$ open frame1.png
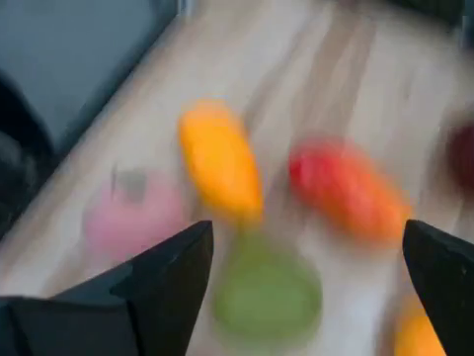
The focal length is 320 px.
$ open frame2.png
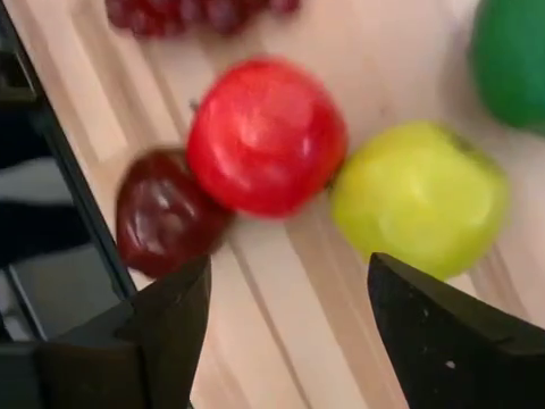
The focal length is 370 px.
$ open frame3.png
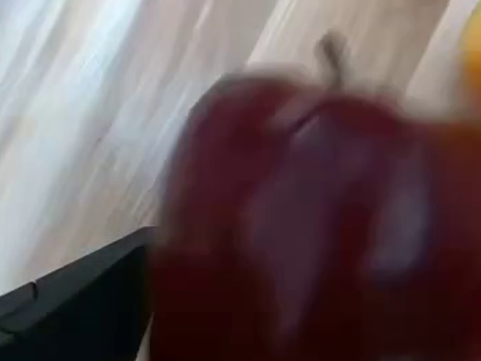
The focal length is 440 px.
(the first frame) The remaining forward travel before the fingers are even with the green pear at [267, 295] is 5.1 inches.
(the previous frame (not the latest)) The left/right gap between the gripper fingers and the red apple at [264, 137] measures 0.2 inches left.
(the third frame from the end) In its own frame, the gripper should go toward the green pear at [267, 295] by 0.7 inches left and 5.4 inches down.
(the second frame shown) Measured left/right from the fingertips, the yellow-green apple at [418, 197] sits 2.4 inches right.
